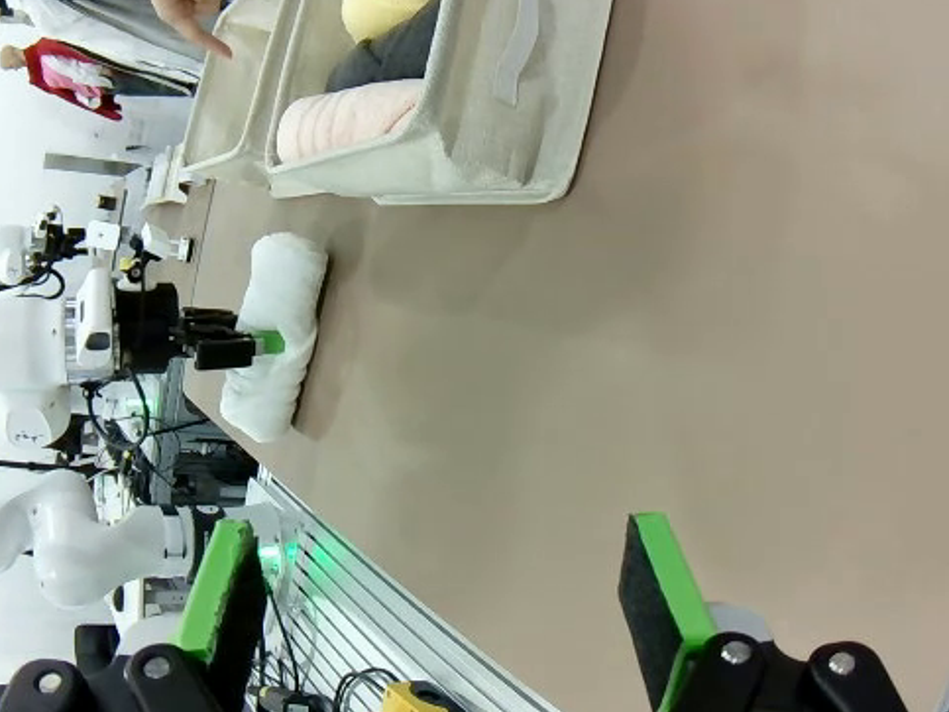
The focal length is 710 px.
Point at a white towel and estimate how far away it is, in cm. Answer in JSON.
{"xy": [289, 266], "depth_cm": 69.8}
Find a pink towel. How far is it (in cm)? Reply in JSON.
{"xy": [342, 118], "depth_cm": 50.2}
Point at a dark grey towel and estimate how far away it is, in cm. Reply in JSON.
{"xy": [395, 56], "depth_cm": 51.1}
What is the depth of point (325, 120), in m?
0.52
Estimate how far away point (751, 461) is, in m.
0.33
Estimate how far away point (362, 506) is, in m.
0.63
